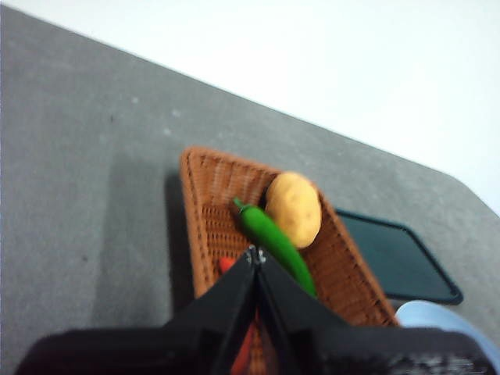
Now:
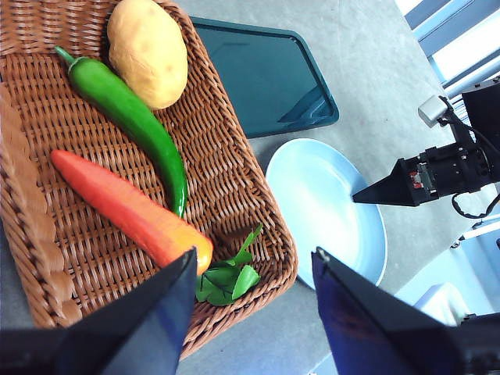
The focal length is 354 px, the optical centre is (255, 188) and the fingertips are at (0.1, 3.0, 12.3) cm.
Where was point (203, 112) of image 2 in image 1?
[333, 254]
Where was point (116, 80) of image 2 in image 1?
[269, 220]
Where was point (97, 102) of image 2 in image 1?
[253, 234]
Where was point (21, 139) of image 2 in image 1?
[207, 251]
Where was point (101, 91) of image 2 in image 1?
[258, 225]
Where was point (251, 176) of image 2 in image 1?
[379, 307]
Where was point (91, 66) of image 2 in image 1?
[255, 210]
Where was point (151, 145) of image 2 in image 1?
[290, 267]
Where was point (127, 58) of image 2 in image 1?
[279, 206]
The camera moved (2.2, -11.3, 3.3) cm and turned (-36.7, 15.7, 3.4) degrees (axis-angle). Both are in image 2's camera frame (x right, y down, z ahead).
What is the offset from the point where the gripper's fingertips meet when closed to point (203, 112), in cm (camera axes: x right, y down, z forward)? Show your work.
Same point in image 1: (333, 254)
Lens distortion: small
Without the rotation = (333, 254) rotated by (36.7, -15.7, -3.4) degrees = (231, 12)
Shift in y = 12 - 112 = -100 px
Pixels from centre = 12 - 188 = -176 px
Depth = (focal length * move down - pixels from centre * move ahead) / shift = (354 * (-11.3) - (-176) * 3.3) / (-100) = (-4000.2 - (-580.8)) / (-100) = -3419.4 / (-100) = 34.2 cm
Right of the camera = (x - centre x) * depth / focal length = (203 - 255) * 34.2 / 354 = -5.0 cm
Down from the camera = (y - centre y) * depth / focal length = (112 - 188) * 34.2 / 354 = -7.3 cm
From the fingertips = (right, down, depth) - fingertips = (-5.0, -7.3, 34.2) - (0.1, 3.0, 12.3) = (-5.1, -10.3, 21.9) cm
Between the fingers? no
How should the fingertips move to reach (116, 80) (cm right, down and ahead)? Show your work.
Same point in image 1: (269, 220)
Lens distortion: small
Without the rotation = (269, 220) rotated by (36.7, -15.7, -3.4) degrees = (155, -32)
Shift in y = -32 - 80 = -112 px
Pixels from centre = -32 - 188 = -220 px
Depth = (focal length * move down - pixels from centre * move ahead) / shift = (354 * (-11.3) - (-220) * 3.3) / (-112) = (-4000.2 - (-726)) / (-112) = -3274.2 / (-112) = 29.2 cm
Right of the camera = (x - centre x) * depth / focal length = (116 - 255) * 29.2 / 354 = -11.5 cm
Down from the camera = (y - centre y) * depth / focal length = (80 - 188) * 29.2 / 354 = -8.9 cm
From the fingertips = (right, down, depth) - fingertips = (-11.5, -8.9, 29.2) - (0.1, 3.0, 12.3) = (-11.6, -11.9, 16.9) cm
Between the fingers? no
